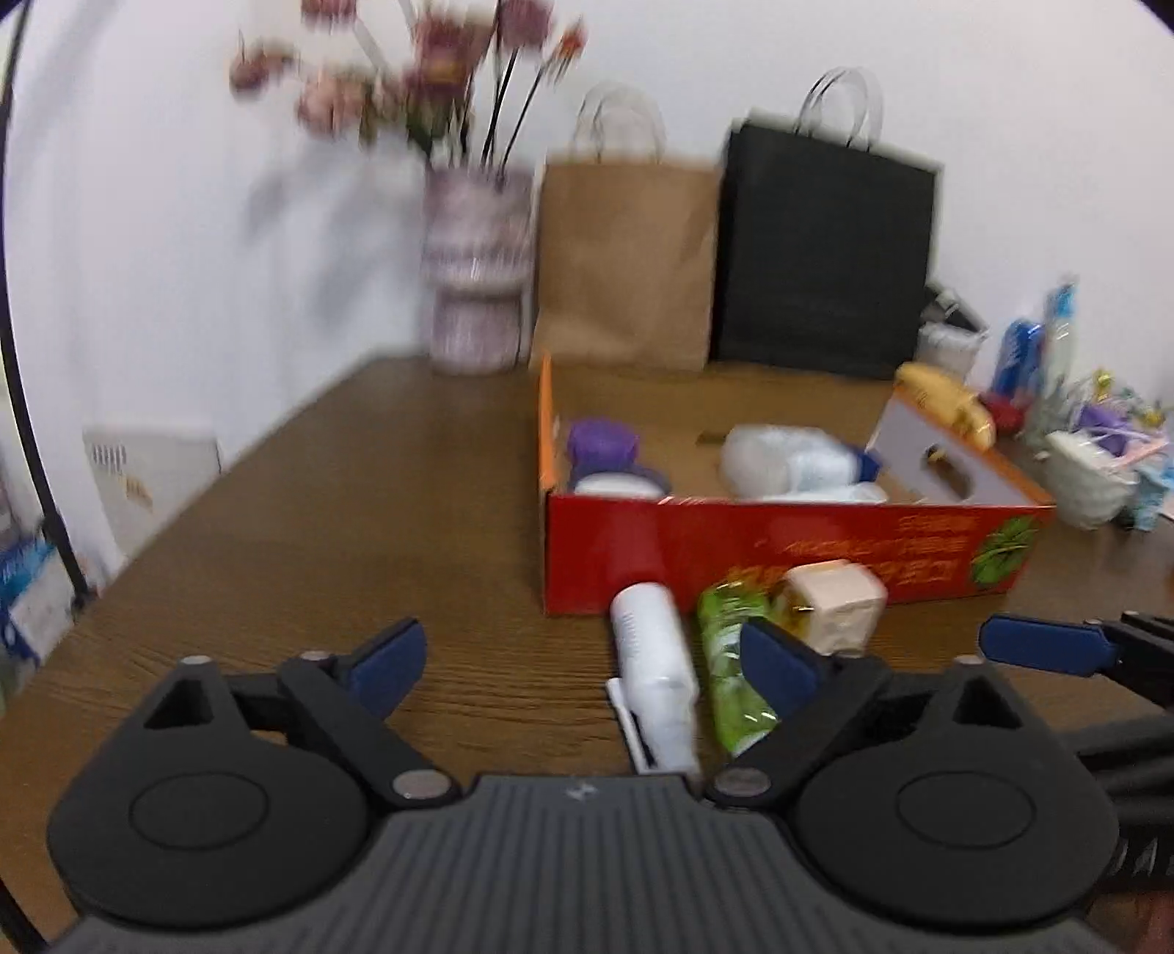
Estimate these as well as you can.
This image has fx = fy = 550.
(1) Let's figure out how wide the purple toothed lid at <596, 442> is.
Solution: Best guess: 5.2 cm.
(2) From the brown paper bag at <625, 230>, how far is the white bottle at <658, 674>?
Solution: Estimated: 51.5 cm.
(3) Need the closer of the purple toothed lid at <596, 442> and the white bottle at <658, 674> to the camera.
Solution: Going with the white bottle.
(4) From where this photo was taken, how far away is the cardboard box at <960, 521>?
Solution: Looks like 25.0 cm.
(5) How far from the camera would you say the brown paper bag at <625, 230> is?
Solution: 56.7 cm or so.
